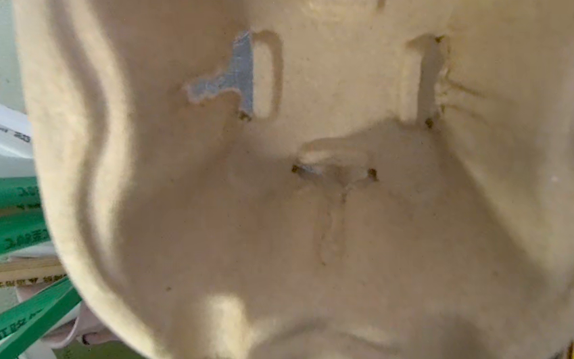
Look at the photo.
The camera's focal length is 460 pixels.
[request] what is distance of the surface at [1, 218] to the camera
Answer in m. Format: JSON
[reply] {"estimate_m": 0.150}
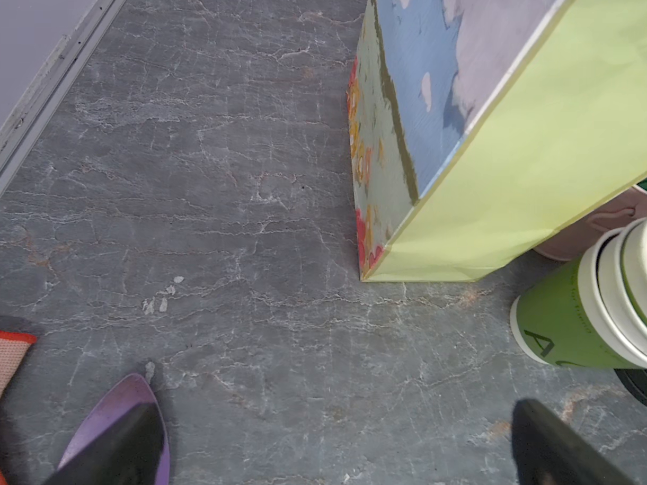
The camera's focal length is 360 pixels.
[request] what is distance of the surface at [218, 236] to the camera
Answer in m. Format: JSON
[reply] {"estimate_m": 0.317}
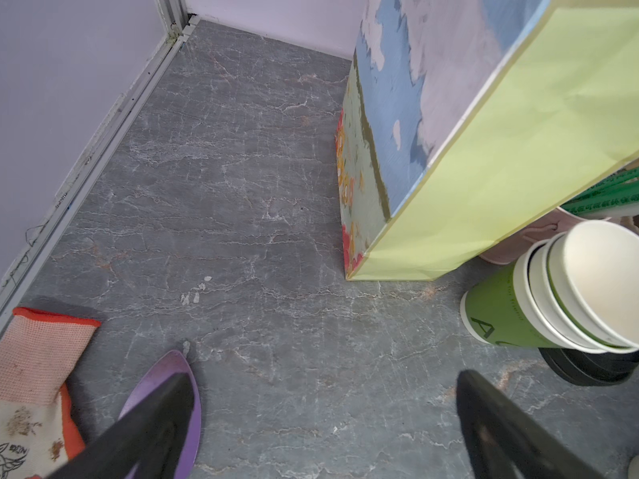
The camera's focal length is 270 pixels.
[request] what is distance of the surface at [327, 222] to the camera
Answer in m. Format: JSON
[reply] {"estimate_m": 0.341}
